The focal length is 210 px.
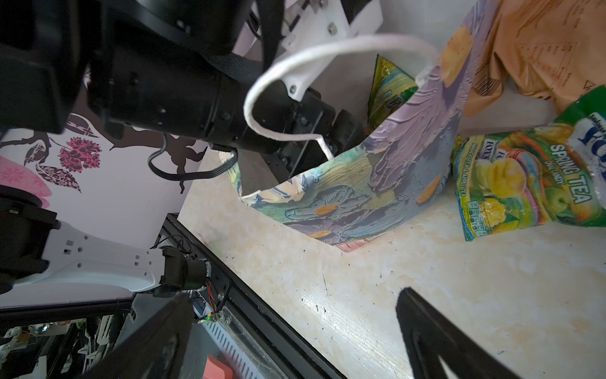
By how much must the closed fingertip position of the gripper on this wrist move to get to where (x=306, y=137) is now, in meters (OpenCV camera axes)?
(0.010, -0.079, 0.055)

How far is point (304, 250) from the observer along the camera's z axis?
0.404 m

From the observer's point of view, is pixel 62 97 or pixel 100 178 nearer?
pixel 62 97

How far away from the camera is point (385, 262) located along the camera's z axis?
320mm

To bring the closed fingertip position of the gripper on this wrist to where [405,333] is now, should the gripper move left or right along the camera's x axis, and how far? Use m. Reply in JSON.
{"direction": "right", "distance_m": 0.049}

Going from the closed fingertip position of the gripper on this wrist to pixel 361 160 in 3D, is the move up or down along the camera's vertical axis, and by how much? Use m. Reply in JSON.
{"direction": "up", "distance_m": 0.062}

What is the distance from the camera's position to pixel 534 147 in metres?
0.241

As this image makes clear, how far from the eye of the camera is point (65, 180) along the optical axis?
54.1 centimetres

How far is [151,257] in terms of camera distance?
1.243ft

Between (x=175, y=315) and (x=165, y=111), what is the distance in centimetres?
9.6

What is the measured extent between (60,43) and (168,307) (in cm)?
10.8

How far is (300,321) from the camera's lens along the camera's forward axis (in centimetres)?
36.8

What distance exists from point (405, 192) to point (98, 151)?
2.445 ft

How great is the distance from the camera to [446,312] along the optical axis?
0.873 feet

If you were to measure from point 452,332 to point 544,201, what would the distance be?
0.253m

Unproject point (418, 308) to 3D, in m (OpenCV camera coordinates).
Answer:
(0.047, 0.045, 0.080)

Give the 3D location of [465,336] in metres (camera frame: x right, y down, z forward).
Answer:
(0.053, 0.045, 0.065)

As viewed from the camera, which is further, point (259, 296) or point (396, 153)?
point (259, 296)

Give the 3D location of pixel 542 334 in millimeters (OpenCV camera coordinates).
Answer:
(257, 151, 220)

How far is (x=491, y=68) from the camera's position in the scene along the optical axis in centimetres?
25.7

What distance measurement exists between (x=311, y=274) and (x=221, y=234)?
279 millimetres

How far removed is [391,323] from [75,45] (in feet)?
1.286

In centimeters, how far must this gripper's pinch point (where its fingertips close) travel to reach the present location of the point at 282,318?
35.3

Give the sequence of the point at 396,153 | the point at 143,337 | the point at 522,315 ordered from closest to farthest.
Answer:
the point at 143,337, the point at 396,153, the point at 522,315

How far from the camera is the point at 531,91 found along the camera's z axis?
0.262 meters

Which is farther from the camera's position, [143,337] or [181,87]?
[181,87]

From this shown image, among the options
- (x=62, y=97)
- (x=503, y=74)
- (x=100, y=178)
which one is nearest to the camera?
(x=62, y=97)
